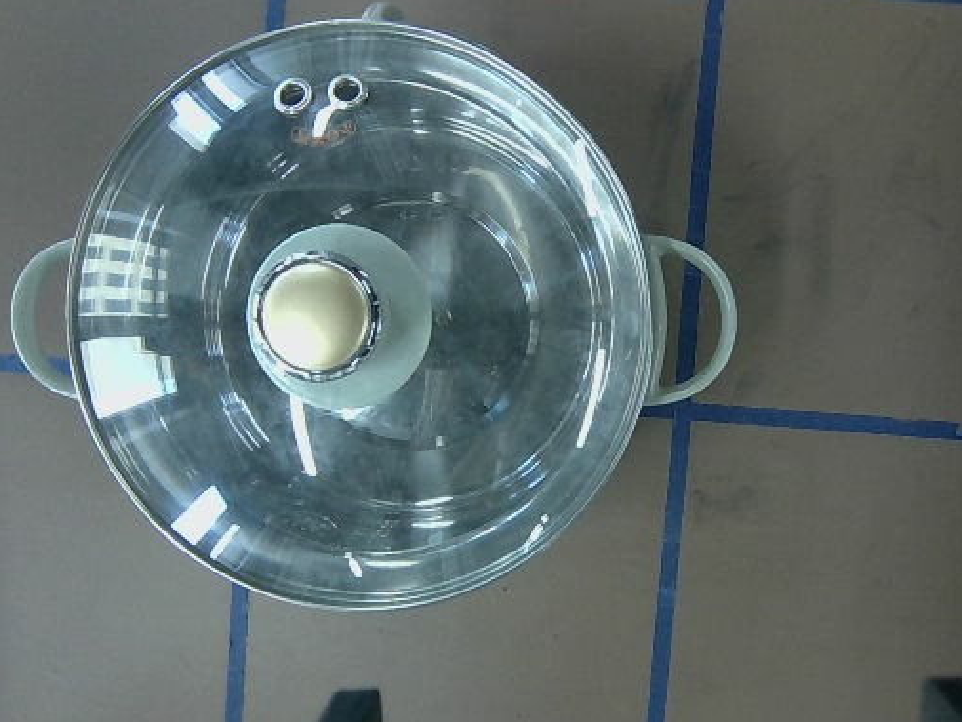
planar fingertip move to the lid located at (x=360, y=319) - 8.8 centimeters left, 6.4 centimeters up
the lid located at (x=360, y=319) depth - 30.2 centimeters
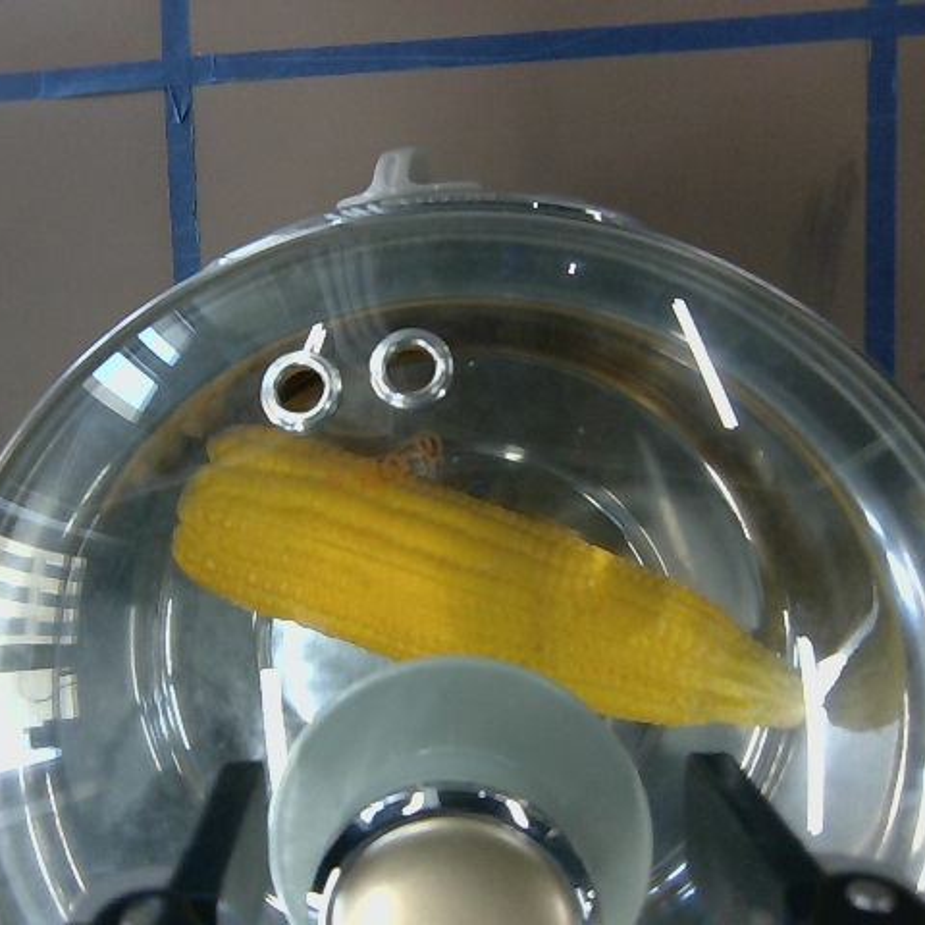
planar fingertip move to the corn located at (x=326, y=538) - 3.3 centimeters left, 3.3 centimeters up
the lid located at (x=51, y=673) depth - 22.2 centimeters
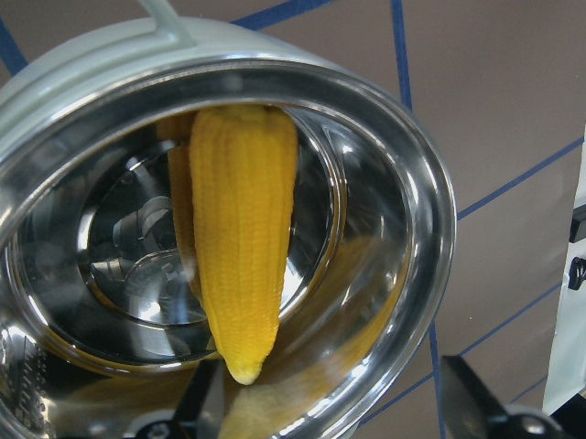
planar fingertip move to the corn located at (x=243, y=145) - 3.7 centimeters left, 8.8 centimeters up
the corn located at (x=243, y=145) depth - 19.6 centimeters
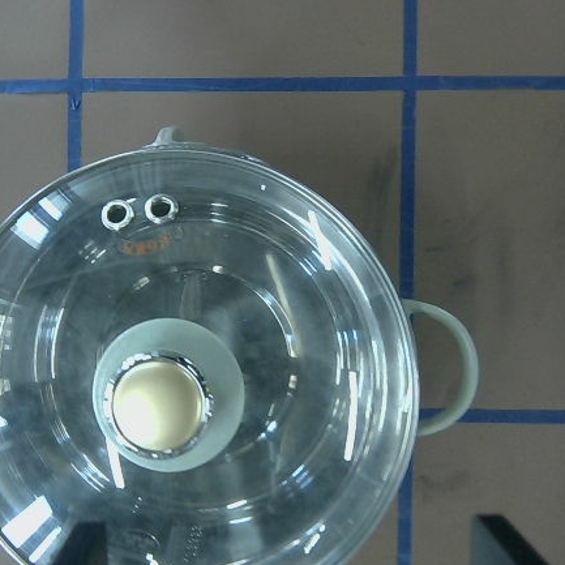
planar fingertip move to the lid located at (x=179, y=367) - 3.7 centimeters left, 2.6 centimeters up
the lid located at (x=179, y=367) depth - 24.9 centimeters
